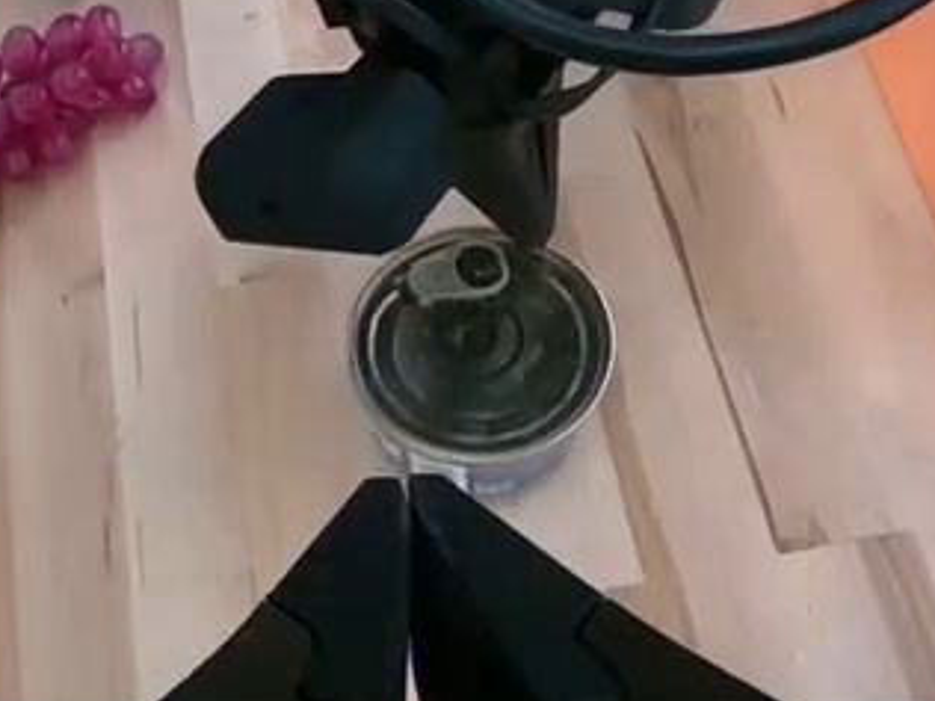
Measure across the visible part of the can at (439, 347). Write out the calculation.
Real size ≈ 8.0 cm
Endpoints: (354, 318), (597, 402)
Size in pixels = sqrt((597 - 354)^2 + (402 - 318)^2) = 257 px
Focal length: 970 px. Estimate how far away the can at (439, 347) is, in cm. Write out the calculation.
Distance from the camera = focal length * real size / size in pixels = 970 * 8.0 / 257 = 30.2 cm
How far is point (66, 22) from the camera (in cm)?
39.3
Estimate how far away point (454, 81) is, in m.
0.240
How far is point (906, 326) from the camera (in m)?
0.335
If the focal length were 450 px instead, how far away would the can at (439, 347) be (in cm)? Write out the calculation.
Distance from the camera = focal length * real size / size in pixels = 450 * 8.0 / 257 = 14.0 cm
